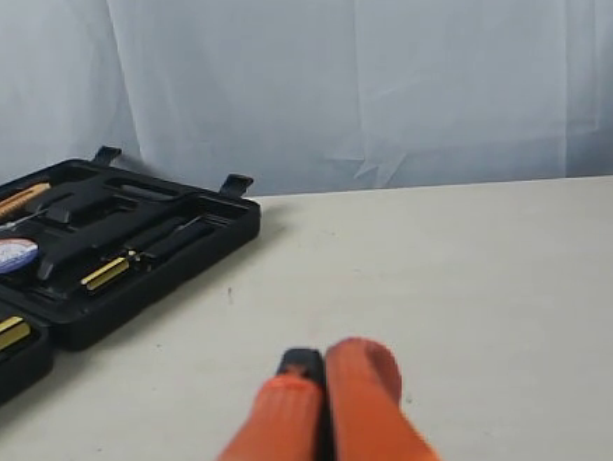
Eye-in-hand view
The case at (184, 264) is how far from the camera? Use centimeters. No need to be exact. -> 55 centimeters
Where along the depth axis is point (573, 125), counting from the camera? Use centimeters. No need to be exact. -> 69 centimeters
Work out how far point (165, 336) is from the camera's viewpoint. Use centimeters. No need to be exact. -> 49 centimeters
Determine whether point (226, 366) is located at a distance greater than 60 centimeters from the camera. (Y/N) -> N
